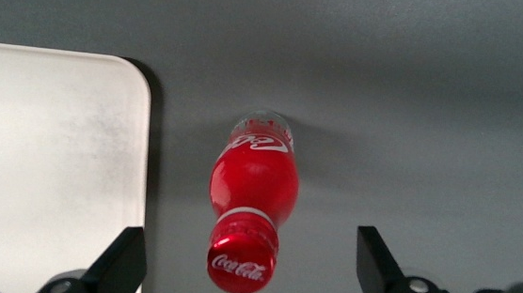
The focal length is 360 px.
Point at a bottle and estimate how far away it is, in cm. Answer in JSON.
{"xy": [253, 182], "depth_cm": 17.1}
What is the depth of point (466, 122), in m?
0.311
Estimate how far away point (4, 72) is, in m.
0.297
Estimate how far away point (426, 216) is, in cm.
32.4
